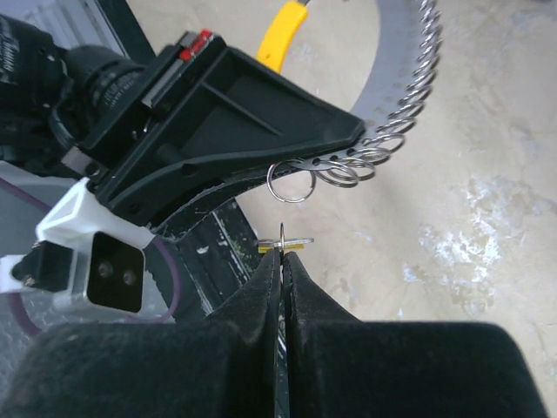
camera proximity the spot at pixel (396, 259) vs the spot at pixel (16, 155): The spot at pixel (16, 155)
distance camera to the spot at pixel (17, 99): 18.1 centimetres
camera depth of the spot at pixel (519, 251): 40.4 centimetres
the spot at pixel (168, 364) vs the spot at pixel (313, 162) nearer: The spot at pixel (168, 364)
the spot at pixel (321, 252) depth value: 43.3 centimetres
straight-line distance the spot at pixel (519, 251) to the spot at pixel (313, 162): 37.0 centimetres
